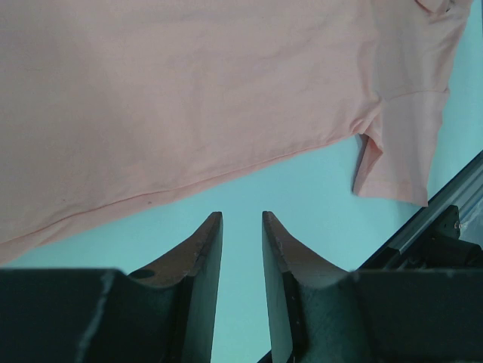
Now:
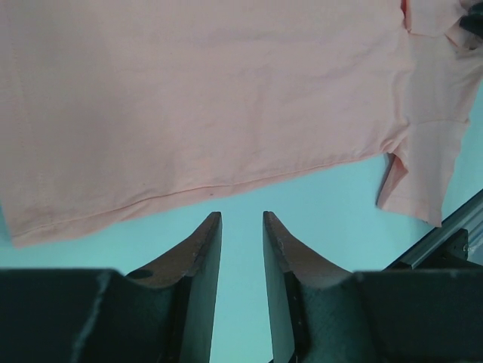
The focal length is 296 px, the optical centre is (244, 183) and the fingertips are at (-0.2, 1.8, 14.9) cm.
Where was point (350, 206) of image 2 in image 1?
[322, 195]
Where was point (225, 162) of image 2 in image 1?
[163, 165]
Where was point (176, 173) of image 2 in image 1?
[102, 183]
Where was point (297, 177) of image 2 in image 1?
[255, 171]
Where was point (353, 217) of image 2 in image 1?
[327, 207]
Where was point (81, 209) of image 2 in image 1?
out of view
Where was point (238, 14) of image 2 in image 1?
out of view
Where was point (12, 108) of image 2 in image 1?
out of view
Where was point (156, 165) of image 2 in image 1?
[76, 176]
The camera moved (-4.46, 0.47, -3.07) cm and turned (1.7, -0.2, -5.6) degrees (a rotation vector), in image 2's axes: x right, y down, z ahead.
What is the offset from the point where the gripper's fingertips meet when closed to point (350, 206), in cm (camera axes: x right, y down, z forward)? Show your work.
In image 1: (322, 195)
Lens distortion: small
Without the rotation = (322, 195) rotated by (-1.7, 0.2, 5.6) degrees = (321, 211)
Shift in x = 321 - 350 = -29 px
Pixels from centre = 321 - 244 = 77 px
Depth = (focal length · move right - pixels from centre · move ahead) / shift = (296 · (-4.46) - 77 · (-3.07)) / (-29) = (-1320.16 - (-236.39)) / (-29) = -1083.77 / (-29) = 37.4 cm
Right of the camera ≈ 13.6 cm
Down from the camera ≈ 2.8 cm
Offset = (right, down, depth) - fingertips = (13.6, 2.8, 37.4) - (-0.2, 1.8, 14.9) = (13.8, 1.0, 22.5) cm
Between the fingers? no
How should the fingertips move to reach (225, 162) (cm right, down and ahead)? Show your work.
In image 1: (163, 165)
Lens distortion: small
Without the rotation = (163, 165) rotated by (-1.7, 0.2, 5.6) degrees = (166, 166)
Shift in x = 166 - 225 = -59 px
Pixels from centre = 166 - 244 = -78 px
Depth = (focal length · move right - pixels from centre · move ahead) / shift = (296 · (-4.46) - (-78) · (-3.07)) / (-59) = (-1320.16 - 239.46) / (-59) = -1559.62 / (-59) = 26.4 cm
Right of the camera = (x - centre x) · depth / focal length = (225 - 244) · 26.4 / 296 = -1.7 cm
Down from the camera = (y - centre y) · depth / focal length = (162 - 183) · 26.4 / 296 = -1.9 cm
Offset = (right, down, depth) - fingertips = (-1.7, -1.9, 26.4) - (-0.2, 1.8, 14.9) = (-1.5, -3.7, 11.5) cm
Between the fingers? no
